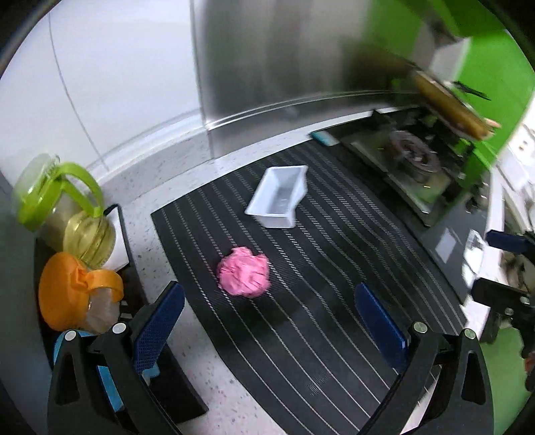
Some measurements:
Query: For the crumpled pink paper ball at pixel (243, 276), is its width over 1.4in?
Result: yes
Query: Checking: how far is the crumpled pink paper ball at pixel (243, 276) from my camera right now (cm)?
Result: 18cm
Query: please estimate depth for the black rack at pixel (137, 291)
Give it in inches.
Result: 8in
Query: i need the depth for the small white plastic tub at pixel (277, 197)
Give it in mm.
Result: 275mm
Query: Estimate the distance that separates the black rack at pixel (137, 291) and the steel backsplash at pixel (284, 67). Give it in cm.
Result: 38cm
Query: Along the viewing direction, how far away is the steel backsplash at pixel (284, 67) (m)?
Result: 0.25m
